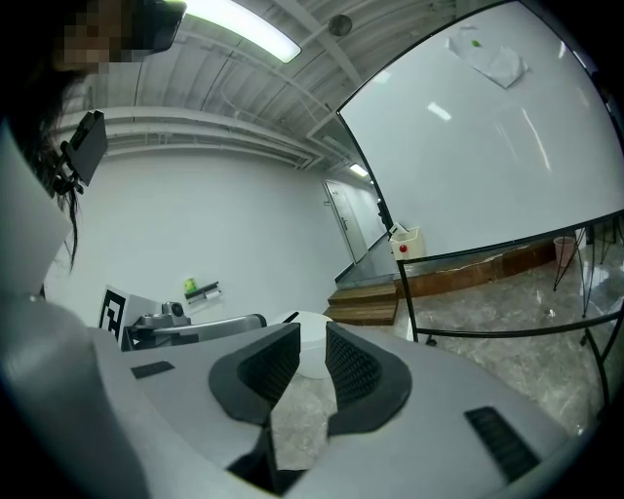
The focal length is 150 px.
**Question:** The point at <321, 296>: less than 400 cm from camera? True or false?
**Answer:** True

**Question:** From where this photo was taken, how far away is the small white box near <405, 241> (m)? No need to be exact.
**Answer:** Estimated at 0.55 m.

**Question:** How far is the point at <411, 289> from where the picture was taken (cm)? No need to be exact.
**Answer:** Depth: 163 cm.

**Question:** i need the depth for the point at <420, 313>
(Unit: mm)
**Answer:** Somewhere near 1329 mm.

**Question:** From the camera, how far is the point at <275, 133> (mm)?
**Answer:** Maybe 1556 mm.

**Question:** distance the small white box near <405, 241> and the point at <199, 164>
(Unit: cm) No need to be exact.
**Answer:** Roughly 202 cm in a straight line.

